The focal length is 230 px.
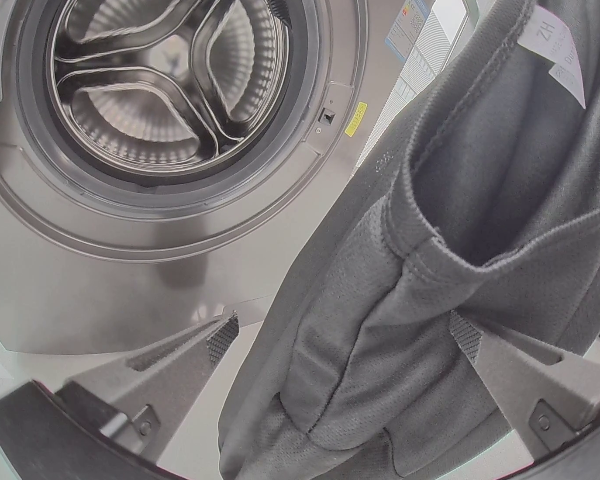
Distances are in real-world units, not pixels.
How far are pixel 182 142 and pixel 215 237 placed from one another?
0.964ft

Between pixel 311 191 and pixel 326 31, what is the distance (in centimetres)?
22.4

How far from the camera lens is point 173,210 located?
0.820 ft

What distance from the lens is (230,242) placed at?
12.62 inches

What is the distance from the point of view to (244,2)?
31.7 centimetres

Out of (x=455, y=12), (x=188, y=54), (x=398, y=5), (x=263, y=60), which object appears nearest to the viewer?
(x=398, y=5)

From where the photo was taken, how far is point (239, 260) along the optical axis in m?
0.355

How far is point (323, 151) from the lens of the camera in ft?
1.010

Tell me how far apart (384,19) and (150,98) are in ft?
1.449

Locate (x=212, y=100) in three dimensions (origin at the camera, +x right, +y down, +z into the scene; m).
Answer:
(-0.202, -0.293, 0.429)

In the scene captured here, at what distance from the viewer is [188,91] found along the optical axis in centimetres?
38.6

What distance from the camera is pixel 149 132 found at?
39.9 centimetres

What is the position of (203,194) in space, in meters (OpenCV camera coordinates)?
(-0.115, -0.051, 0.261)

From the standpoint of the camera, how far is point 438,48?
1159 mm

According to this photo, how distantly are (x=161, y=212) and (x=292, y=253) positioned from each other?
23.2 centimetres

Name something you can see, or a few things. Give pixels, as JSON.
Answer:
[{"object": "white sewn-in label", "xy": [555, 49]}]

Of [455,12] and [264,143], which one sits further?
[455,12]

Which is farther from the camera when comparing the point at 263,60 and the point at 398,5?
the point at 263,60
